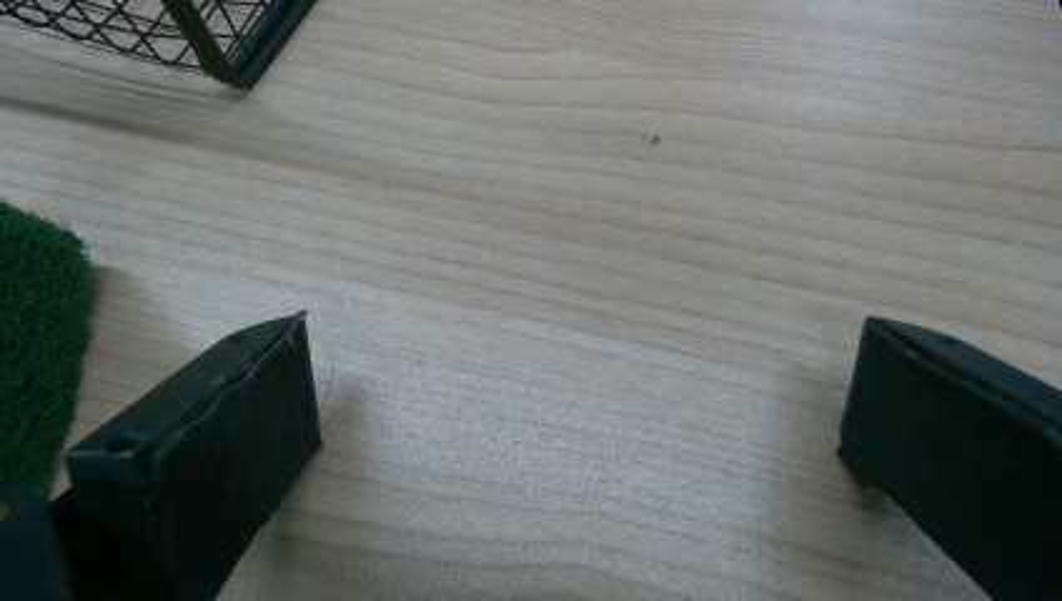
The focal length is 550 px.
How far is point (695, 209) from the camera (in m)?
0.12
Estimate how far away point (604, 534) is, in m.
0.09
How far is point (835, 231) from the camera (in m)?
0.12
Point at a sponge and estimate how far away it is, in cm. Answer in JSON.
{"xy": [46, 271], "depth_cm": 9.7}
